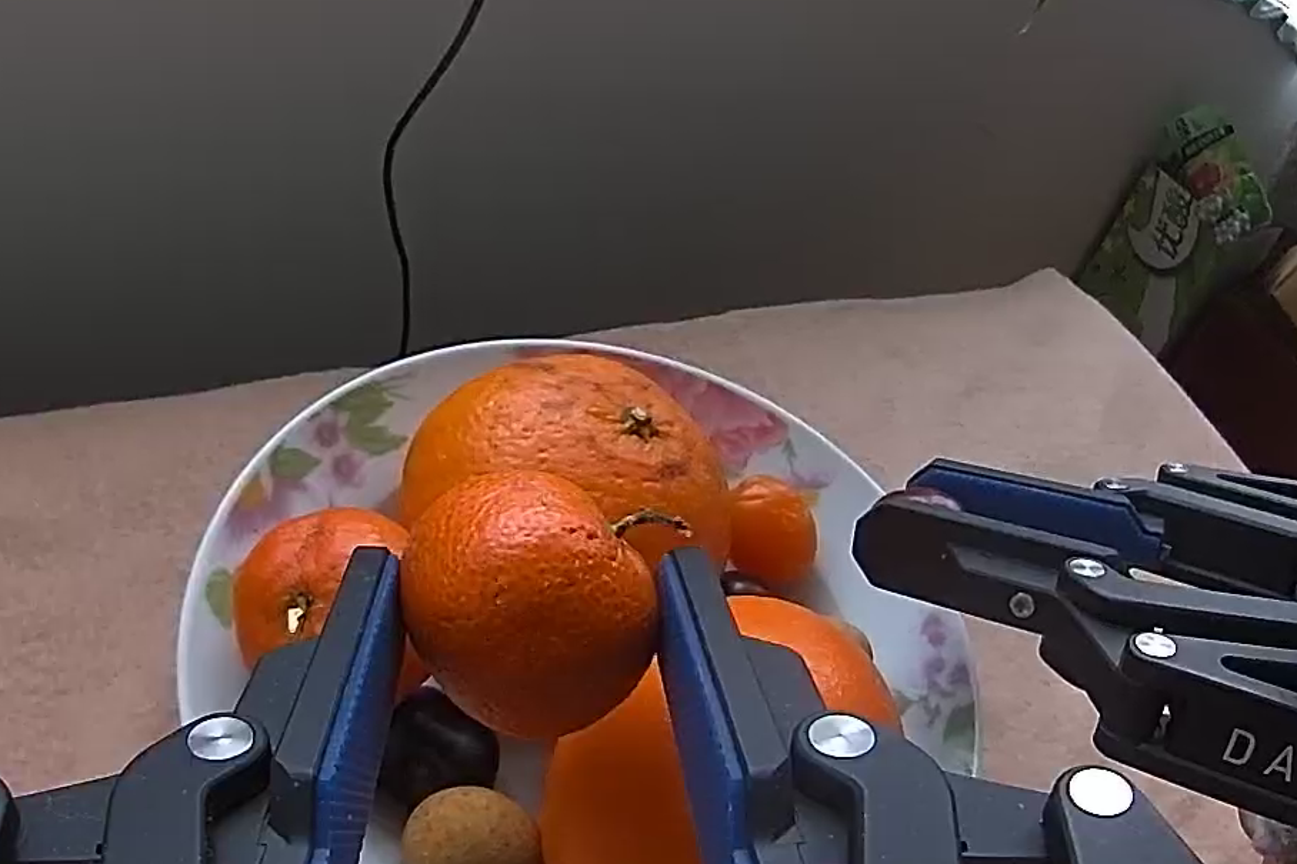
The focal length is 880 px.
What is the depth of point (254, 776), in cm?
7.4
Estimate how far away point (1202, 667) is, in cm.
9.1
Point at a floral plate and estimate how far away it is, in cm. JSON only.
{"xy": [933, 654], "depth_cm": 18.8}
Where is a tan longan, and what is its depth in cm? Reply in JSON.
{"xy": [473, 851], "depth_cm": 13.5}
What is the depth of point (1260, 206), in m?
0.58
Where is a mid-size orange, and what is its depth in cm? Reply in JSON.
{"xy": [527, 604], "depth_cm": 10.2}
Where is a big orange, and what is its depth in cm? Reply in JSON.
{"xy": [562, 430], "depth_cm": 17.4}
